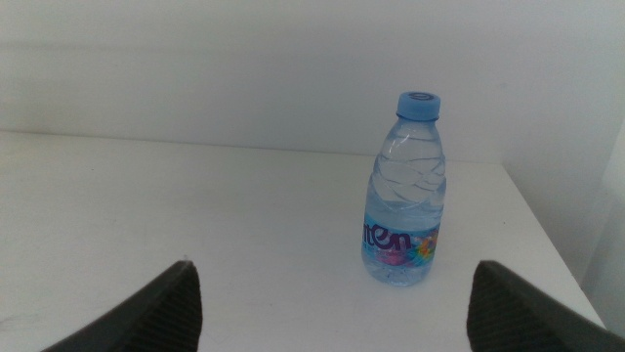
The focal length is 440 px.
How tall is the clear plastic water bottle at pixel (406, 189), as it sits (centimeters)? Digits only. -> 16.3
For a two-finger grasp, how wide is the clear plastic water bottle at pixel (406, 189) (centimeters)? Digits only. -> 6.1
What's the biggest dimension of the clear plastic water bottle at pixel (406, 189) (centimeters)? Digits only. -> 16.4
